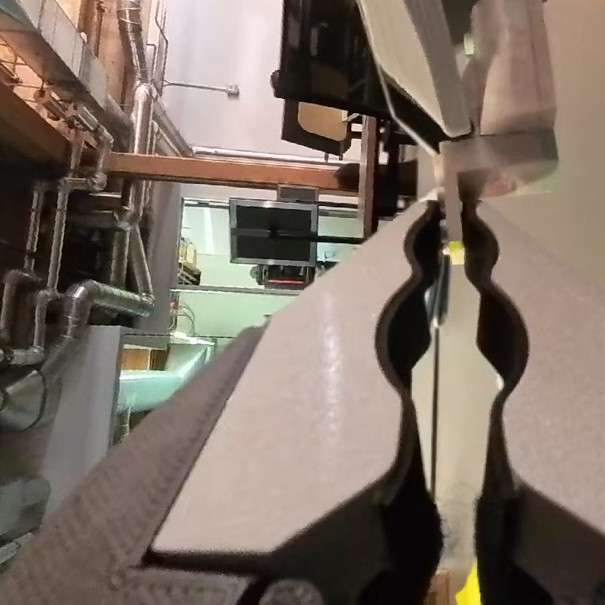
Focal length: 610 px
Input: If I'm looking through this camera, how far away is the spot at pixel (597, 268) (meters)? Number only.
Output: 0.194
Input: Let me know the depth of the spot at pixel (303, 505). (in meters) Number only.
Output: 0.072
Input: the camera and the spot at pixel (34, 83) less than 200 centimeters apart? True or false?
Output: False.
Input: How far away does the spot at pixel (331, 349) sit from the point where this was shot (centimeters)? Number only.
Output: 9.3
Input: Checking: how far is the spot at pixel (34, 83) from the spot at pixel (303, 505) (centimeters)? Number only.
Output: 553.1
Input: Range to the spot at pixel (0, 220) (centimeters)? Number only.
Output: 540.5
